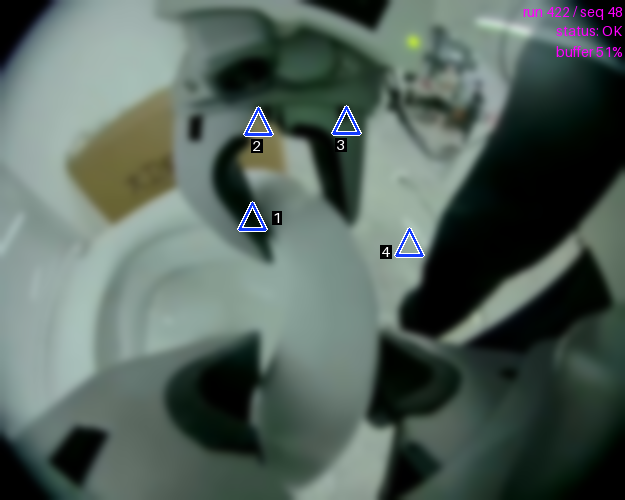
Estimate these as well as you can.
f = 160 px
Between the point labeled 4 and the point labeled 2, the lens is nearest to the point labeled 2.
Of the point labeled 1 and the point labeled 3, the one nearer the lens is the point labeled 3.
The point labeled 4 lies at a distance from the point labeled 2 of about eighty centimetres.
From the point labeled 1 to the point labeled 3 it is eight centimetres.
